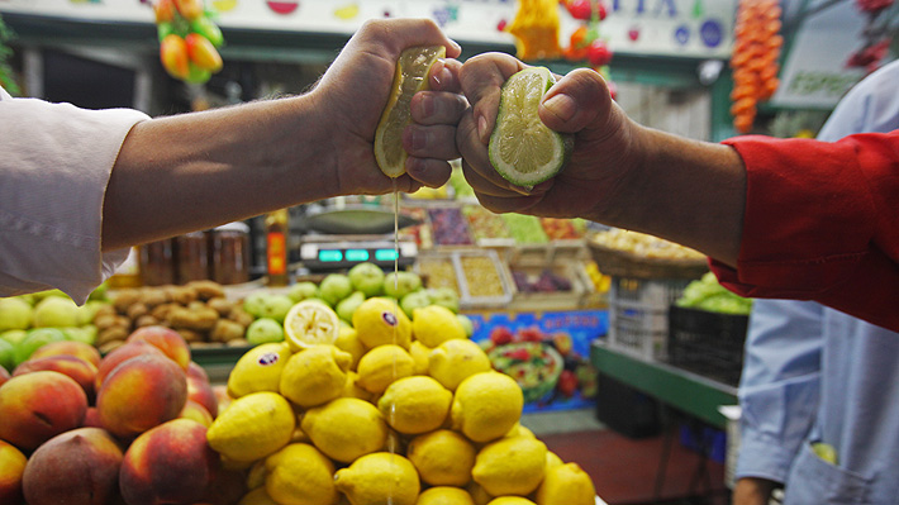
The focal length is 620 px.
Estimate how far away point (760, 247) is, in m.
0.485
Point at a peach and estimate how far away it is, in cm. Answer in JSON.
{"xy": [141, 395], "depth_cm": 50.5}
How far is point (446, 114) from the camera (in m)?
0.476
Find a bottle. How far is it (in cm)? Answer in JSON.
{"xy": [276, 247], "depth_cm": 128.2}
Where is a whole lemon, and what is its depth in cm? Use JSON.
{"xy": [252, 427], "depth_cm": 49.4}
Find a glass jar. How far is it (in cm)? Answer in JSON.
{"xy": [231, 253], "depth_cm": 127.1}
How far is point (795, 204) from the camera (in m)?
0.472
